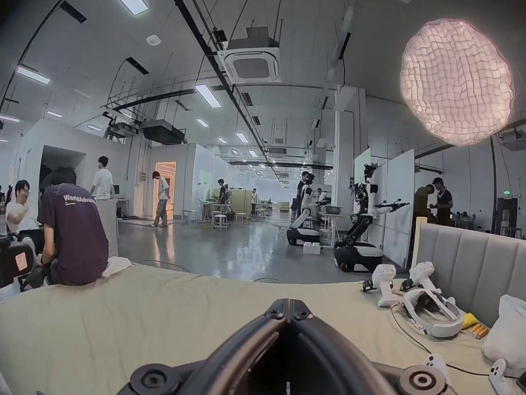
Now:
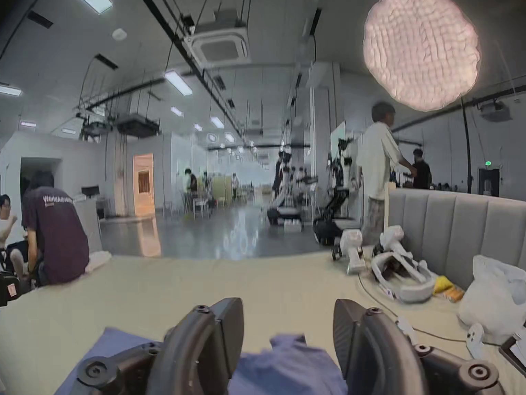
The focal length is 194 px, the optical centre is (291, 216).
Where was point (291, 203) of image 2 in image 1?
[311, 224]
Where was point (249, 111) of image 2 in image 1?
[274, 130]
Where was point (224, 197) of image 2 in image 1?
[243, 211]
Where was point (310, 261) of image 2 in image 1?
[340, 291]
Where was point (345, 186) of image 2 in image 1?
[369, 213]
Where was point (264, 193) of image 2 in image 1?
[282, 211]
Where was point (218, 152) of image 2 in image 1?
[240, 166]
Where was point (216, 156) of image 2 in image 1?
[237, 170]
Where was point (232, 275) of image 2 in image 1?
[263, 301]
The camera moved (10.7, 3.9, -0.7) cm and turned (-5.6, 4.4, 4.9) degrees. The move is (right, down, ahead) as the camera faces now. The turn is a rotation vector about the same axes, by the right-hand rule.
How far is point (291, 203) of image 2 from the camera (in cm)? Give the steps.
Same point in image 1: (311, 224)
Lens distortion: small
Corrected for the turn = (311, 224) rotated by (5.6, -4.4, -4.9) degrees = (296, 204)
Shift in x = 296 - 291 = 5 px, too small to triangulate
Estimated depth ≈ 436.3 cm
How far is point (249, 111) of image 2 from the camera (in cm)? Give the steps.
Same point in image 1: (274, 130)
Lens distortion: too large to triangulate
Estimated depth ≈ 712.6 cm
